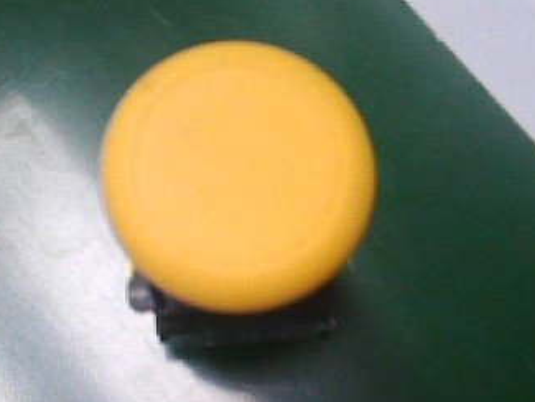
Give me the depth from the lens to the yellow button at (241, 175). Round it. Its depth is about 4 in.
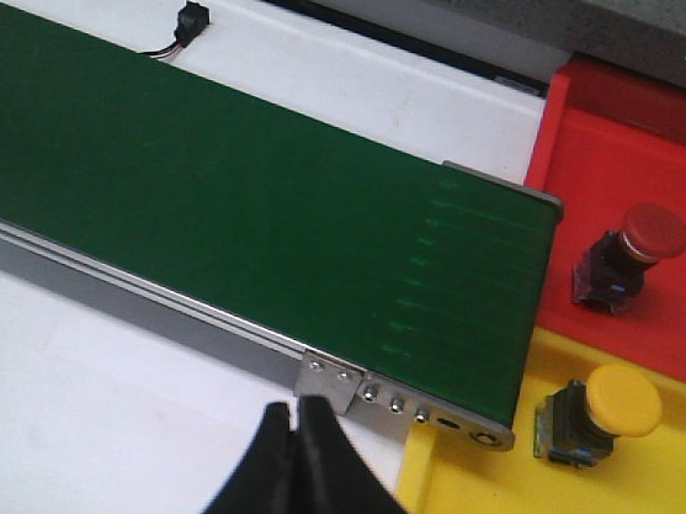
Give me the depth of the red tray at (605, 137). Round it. Its depth is about 20 in.
